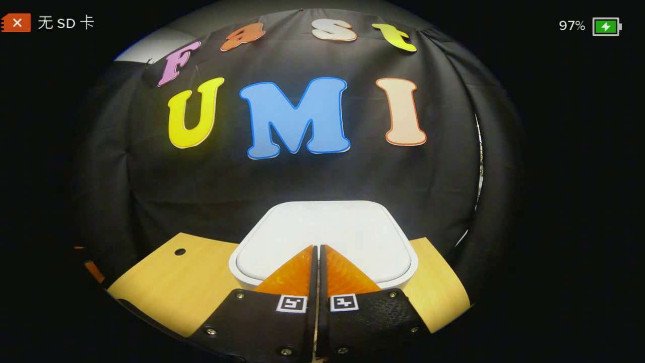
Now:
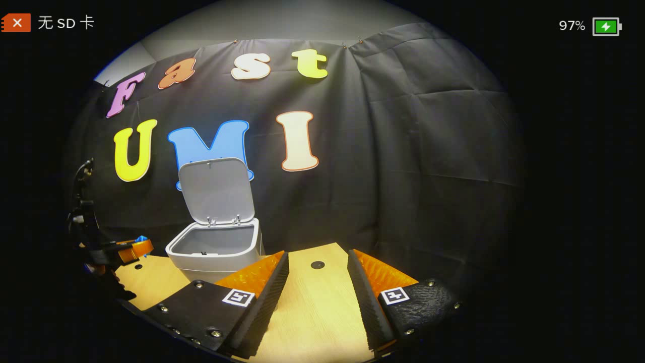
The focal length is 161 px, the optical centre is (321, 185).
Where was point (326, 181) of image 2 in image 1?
[430, 163]
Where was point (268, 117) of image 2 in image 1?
[366, 80]
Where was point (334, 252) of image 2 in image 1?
[424, 248]
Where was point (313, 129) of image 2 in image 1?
[418, 100]
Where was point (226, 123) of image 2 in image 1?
[317, 79]
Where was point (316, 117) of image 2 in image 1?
[419, 88]
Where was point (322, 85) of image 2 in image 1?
[415, 58]
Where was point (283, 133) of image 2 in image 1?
[387, 99]
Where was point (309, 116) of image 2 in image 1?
[412, 85]
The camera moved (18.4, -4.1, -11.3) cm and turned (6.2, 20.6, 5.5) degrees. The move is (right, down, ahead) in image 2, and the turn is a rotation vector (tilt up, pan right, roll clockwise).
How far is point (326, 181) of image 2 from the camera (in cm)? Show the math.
In image 1: (430, 163)
Lens distortion: too large to triangulate
Depth by eye ≈ 76.5 cm
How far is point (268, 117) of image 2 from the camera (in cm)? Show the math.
In image 1: (366, 80)
Lens distortion: too large to triangulate
Depth by eye ≈ 61.8 cm
